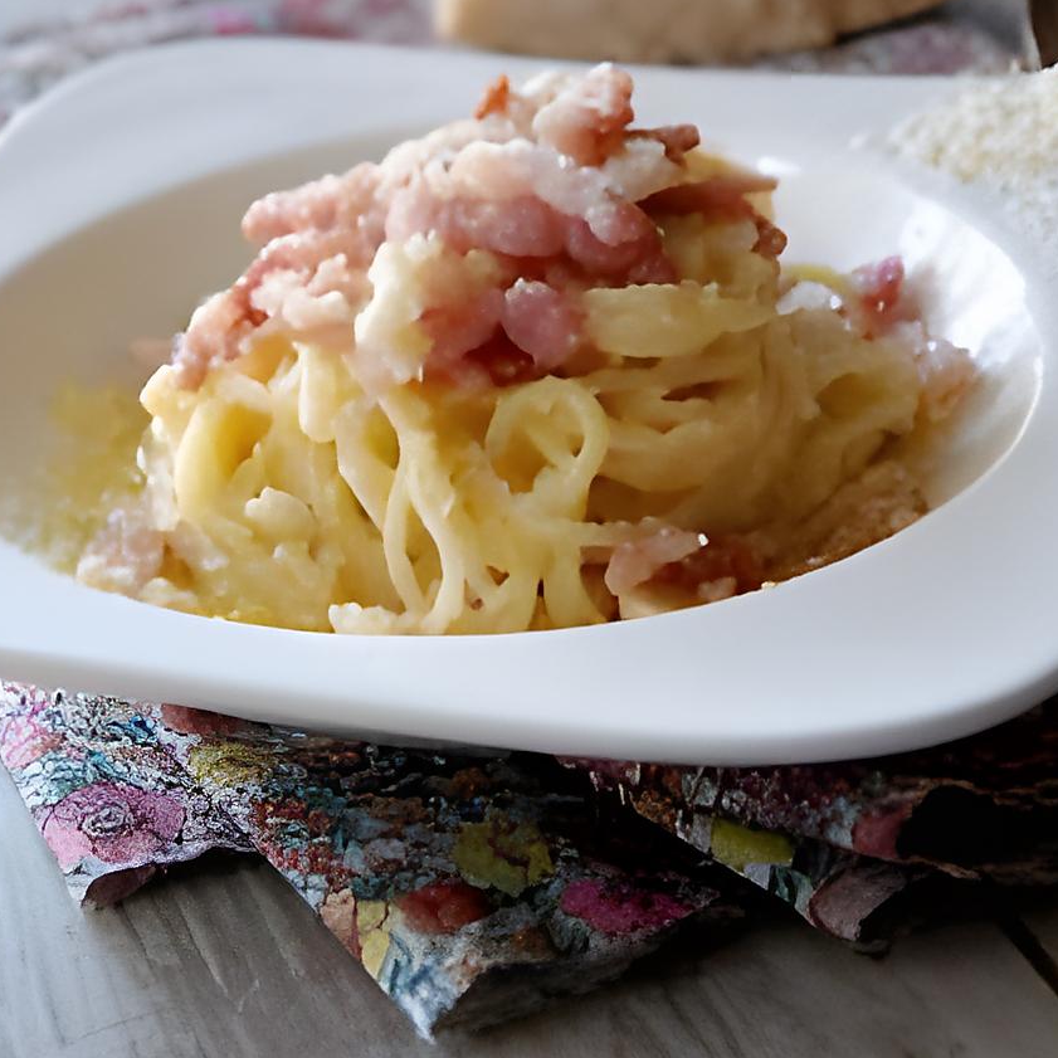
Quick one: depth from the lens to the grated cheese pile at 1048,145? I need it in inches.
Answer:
Roughly 22.9 inches
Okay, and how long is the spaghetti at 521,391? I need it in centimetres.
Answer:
Roughly 12.8 centimetres
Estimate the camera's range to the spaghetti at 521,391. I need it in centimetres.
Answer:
Roughly 53.9 centimetres
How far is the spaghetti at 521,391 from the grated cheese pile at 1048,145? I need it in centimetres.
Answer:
Roughly 10.3 centimetres
